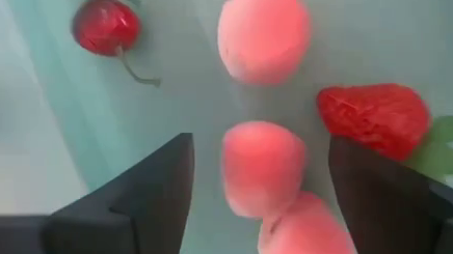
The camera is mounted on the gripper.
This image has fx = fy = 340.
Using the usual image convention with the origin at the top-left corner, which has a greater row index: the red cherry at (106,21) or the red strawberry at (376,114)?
The red strawberry
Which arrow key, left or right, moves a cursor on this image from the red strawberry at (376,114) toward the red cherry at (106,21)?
Left
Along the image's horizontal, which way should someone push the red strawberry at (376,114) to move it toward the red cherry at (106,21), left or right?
Left
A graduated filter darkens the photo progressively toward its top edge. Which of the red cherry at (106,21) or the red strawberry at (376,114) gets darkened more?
The red cherry
